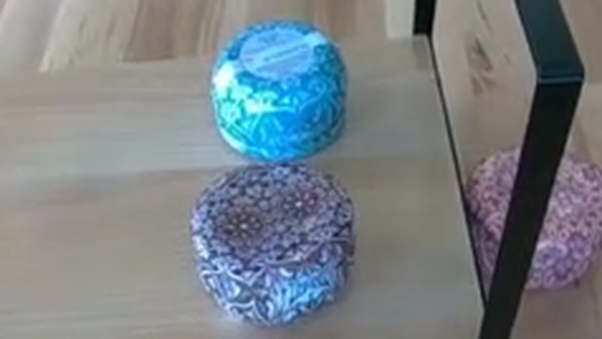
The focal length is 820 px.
- How far should the jaws open to grab the pink patterned holder located at (274, 221)?
- ~0.059 meters.
- Tell me how far into the scene the pink patterned holder located at (274, 221) sits, measured from the camera.
- ~0.310 meters.
- From where this photo was taken, how far away is the wooden board located at (11, 282)?
- ~0.364 meters.
